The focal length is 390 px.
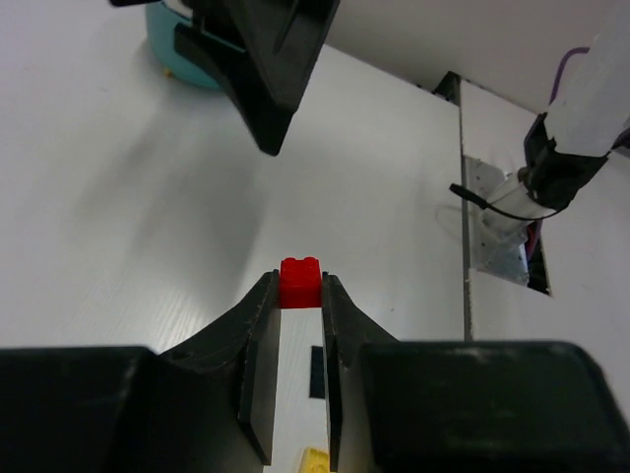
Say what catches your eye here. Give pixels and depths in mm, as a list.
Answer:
- red lego brick (299, 279): 137 mm

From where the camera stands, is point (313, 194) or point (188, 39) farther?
point (313, 194)

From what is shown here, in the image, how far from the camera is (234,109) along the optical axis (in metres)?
0.488

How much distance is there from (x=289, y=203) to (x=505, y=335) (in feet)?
0.981

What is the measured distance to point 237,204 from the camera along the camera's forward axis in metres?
0.423

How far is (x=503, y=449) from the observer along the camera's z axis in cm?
2.9

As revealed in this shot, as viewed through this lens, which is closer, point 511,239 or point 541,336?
point 541,336

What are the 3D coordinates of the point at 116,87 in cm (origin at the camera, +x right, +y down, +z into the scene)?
(-23.4, -17.4, 44.3)

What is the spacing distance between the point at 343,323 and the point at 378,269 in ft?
1.172

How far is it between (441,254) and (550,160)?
0.529 feet

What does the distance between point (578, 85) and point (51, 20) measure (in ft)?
1.936

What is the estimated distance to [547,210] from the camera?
0.471m

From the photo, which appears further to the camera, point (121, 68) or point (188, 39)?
point (121, 68)

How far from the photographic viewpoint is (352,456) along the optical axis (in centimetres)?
2.8

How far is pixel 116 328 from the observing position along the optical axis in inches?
12.75

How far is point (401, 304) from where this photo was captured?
0.432 m

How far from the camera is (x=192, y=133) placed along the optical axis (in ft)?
1.471

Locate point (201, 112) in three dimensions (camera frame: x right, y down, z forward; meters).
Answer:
(-0.143, -0.151, 0.468)
